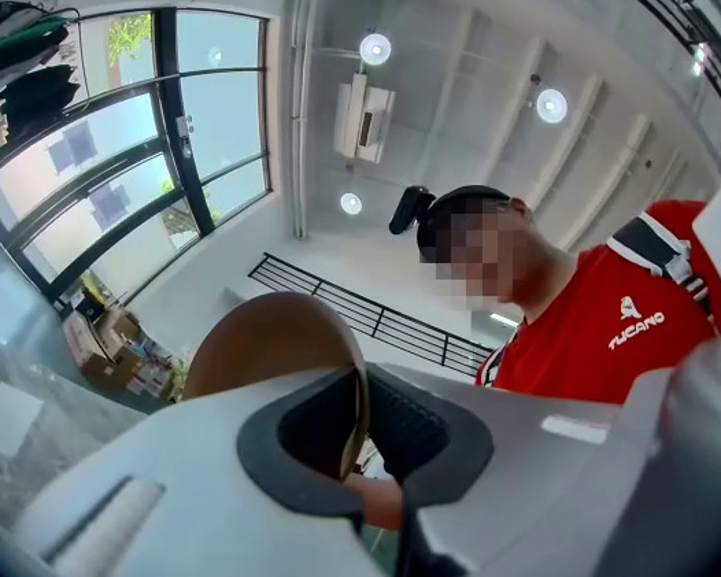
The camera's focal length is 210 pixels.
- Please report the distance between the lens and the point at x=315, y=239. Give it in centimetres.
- roughly 552.3 cm
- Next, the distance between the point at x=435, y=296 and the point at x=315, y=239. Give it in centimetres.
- roughly 352.4 cm
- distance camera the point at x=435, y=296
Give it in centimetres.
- roughly 508.0 cm
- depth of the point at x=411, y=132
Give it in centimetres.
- roughly 377.0 cm
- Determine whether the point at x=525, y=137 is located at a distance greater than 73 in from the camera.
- yes
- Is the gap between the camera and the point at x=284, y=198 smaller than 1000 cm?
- yes
